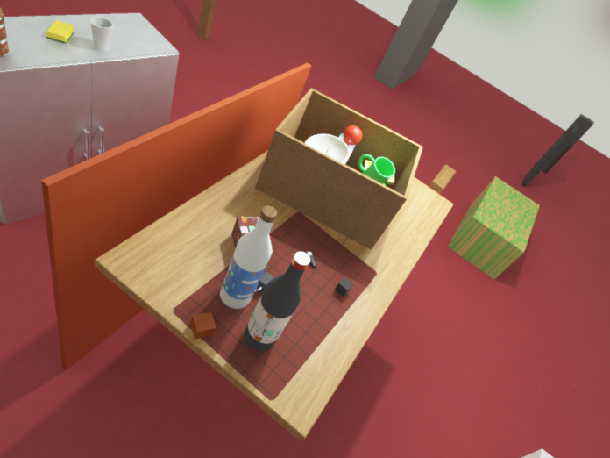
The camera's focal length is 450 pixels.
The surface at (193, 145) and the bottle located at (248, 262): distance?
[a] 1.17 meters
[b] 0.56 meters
b
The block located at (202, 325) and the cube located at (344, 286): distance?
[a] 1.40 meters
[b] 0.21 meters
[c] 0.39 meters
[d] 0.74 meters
c
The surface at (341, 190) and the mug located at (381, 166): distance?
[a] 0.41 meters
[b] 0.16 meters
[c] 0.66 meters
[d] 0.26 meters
b
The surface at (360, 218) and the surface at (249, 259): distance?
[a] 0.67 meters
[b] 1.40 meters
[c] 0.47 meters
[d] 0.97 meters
c
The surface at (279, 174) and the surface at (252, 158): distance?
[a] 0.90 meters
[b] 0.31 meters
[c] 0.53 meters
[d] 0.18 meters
c
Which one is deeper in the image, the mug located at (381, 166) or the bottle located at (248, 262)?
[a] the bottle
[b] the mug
b
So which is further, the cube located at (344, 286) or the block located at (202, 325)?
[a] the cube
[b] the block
a
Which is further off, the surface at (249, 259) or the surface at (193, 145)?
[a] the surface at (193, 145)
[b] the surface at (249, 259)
a
